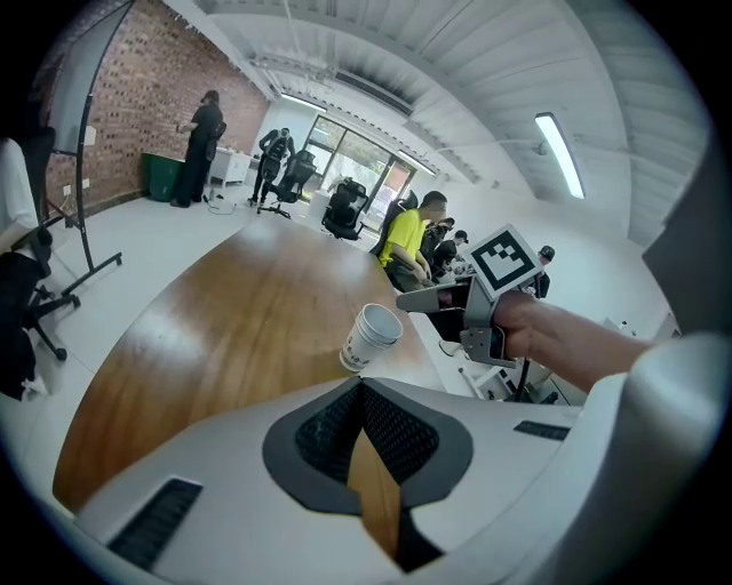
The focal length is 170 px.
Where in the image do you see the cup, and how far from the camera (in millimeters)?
(373, 334), 239 millimeters

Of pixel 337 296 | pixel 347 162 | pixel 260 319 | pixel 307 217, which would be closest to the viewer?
pixel 260 319

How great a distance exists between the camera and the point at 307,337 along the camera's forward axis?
0.30 metres

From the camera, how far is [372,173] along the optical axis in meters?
4.59

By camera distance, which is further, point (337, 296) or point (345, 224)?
point (345, 224)

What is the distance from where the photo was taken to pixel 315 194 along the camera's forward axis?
12.491ft

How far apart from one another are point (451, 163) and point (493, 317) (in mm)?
4857

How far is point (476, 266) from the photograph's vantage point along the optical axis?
173mm

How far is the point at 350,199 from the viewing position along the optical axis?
241.5 cm

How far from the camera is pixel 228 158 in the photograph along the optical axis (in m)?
2.44

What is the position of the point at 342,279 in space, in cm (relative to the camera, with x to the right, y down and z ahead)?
(-6.4, -2.8, 54.7)

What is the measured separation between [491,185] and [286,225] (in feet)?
15.68

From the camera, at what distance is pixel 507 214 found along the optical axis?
2752 mm

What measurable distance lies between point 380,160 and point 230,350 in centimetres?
576.0

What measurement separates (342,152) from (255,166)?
2.42 metres

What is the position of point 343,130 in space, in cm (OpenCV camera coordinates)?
(-52.6, -444.4, 384.9)

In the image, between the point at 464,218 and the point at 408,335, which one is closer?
the point at 408,335

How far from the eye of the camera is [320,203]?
152.28 inches
